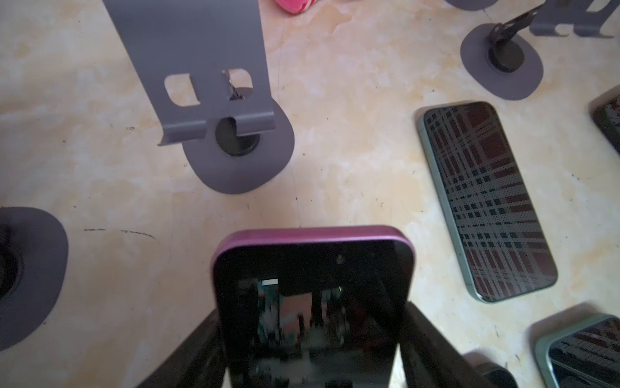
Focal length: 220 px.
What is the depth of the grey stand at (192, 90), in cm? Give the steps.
Actual size: about 5.8 cm
Endpoints: (150, 102), (267, 70)
Size in pixels = sqrt((267 - 150)^2 + (102 - 70)^2) = 121 px
Depth = focal length * actual size / size in pixels = 220 * 5.8 / 121 = 10.5 cm
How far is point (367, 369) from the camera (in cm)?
8.8
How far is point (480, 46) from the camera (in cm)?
22.1
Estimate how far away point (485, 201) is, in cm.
17.5
